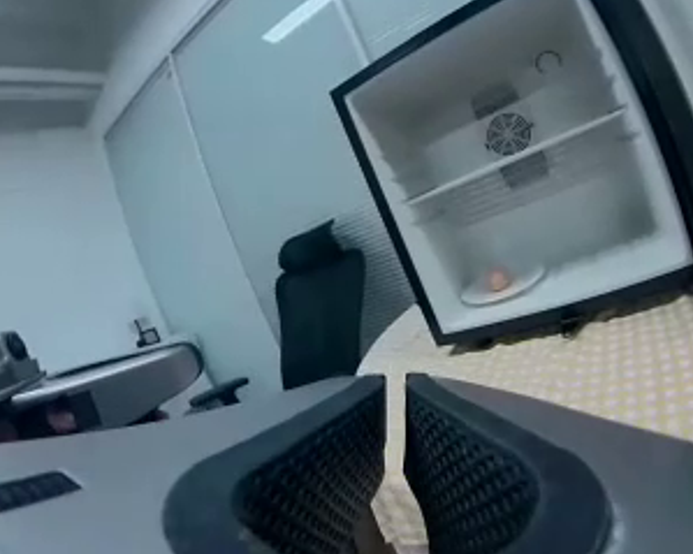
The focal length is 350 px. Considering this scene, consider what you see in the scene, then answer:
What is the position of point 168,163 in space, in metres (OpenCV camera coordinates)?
(-1.114, -0.658, 1.994)

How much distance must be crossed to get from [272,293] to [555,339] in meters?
1.535

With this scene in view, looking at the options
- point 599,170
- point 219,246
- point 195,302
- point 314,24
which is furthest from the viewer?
point 195,302

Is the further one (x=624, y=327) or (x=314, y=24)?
(x=314, y=24)

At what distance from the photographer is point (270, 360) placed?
201.9 cm

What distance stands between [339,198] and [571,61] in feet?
3.536

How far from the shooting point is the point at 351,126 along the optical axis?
1.716ft

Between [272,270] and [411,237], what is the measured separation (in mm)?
1321

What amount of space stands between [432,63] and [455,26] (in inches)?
3.42

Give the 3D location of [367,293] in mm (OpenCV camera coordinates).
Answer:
(89, 72, 1534)

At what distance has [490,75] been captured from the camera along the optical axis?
546mm

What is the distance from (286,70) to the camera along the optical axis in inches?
54.35

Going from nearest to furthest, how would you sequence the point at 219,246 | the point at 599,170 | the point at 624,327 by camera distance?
the point at 624,327, the point at 599,170, the point at 219,246

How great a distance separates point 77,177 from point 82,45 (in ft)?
3.739

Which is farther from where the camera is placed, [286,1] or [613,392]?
[286,1]

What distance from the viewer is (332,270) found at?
1.364 m

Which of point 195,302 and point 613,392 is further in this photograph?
point 195,302

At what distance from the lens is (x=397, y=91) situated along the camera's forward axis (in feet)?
1.730

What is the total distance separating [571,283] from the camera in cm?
46.1

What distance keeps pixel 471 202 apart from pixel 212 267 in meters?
1.728

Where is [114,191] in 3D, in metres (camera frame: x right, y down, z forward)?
(-1.819, -0.596, 2.470)

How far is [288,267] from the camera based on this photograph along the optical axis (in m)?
1.524

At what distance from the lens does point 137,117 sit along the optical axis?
2.061 metres
